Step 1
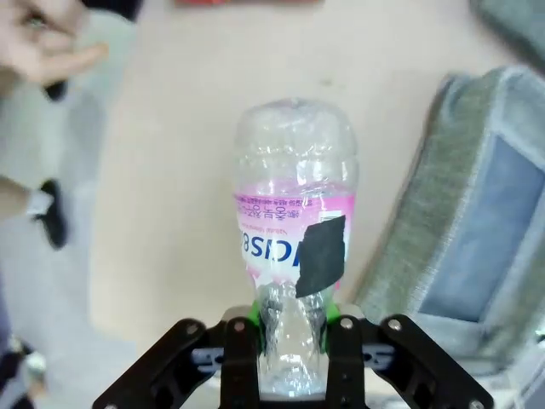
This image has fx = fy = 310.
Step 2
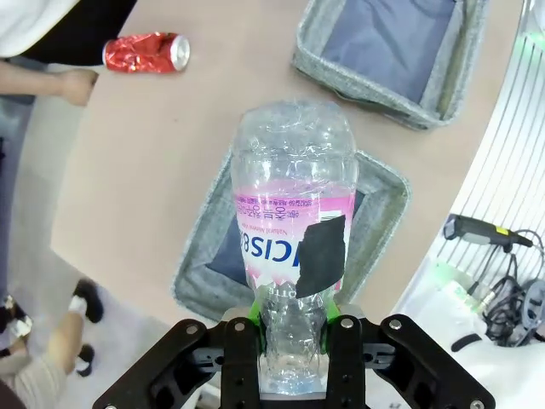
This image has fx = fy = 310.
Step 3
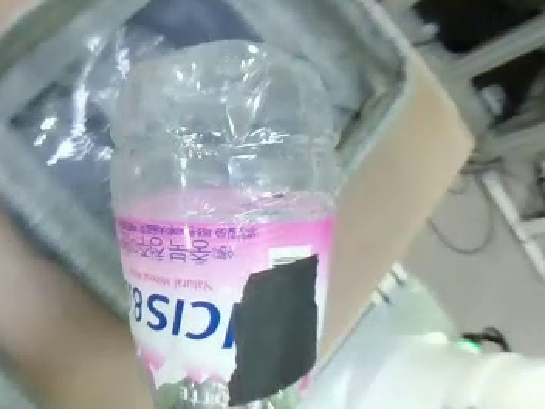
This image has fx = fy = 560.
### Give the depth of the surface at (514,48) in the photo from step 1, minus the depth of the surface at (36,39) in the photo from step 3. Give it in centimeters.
-11.5

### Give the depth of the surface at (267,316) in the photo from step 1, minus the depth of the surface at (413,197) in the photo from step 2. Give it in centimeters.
-30.9

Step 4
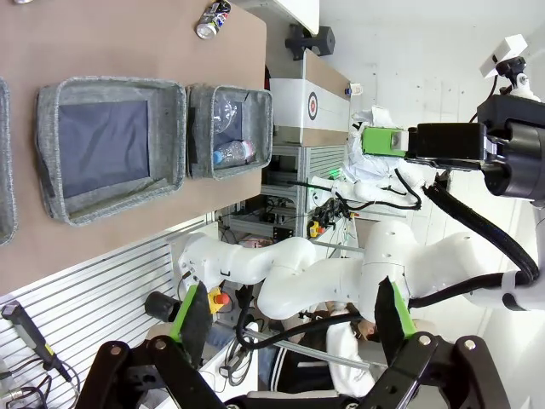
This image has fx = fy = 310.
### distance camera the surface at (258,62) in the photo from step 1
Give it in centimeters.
23.3

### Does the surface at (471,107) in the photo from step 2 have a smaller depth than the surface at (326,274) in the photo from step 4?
Yes.

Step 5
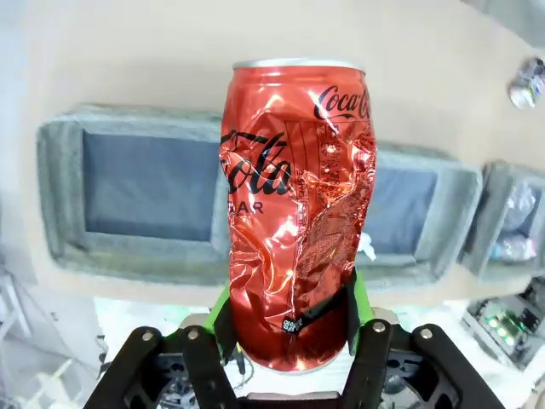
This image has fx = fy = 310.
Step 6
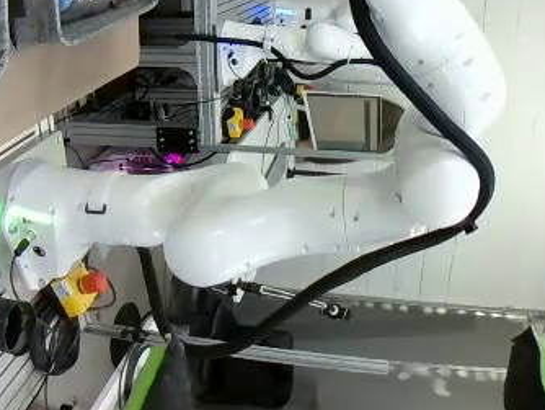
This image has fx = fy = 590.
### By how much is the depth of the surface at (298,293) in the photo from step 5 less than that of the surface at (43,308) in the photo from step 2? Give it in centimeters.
148.3

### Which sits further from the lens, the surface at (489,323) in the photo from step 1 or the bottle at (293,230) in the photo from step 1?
surface at (489,323) in the photo from step 1

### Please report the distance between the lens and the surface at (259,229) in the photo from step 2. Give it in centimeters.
10.8

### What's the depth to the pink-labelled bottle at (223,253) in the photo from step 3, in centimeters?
10.1

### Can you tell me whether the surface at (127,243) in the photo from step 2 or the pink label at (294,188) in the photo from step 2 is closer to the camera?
pink label at (294,188) in the photo from step 2

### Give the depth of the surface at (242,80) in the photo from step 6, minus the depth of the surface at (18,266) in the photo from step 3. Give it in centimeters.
175.5

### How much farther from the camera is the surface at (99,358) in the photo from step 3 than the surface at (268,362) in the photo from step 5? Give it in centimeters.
24.5

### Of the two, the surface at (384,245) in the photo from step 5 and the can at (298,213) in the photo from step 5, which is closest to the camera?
can at (298,213) in the photo from step 5

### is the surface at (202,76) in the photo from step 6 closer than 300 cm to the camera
Yes.

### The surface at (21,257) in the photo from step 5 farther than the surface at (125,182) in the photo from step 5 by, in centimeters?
92.3

